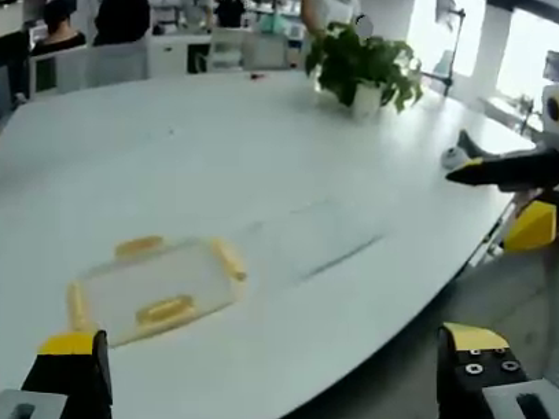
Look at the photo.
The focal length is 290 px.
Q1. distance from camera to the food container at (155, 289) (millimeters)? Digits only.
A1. 293

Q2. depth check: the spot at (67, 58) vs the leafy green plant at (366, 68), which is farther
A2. spot at (67, 58)

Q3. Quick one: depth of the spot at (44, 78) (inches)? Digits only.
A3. 50.5

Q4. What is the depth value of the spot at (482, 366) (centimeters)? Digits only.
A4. 6.9

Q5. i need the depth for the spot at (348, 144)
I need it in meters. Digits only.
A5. 0.681

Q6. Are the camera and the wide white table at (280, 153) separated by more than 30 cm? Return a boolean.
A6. true

